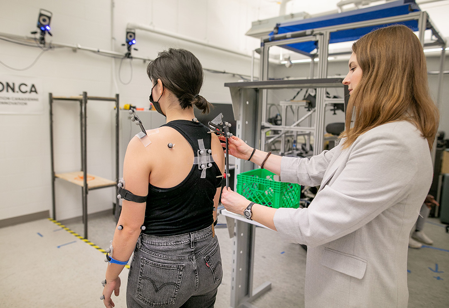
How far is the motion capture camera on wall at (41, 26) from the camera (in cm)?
309.0
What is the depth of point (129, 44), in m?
3.838
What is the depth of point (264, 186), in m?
1.497
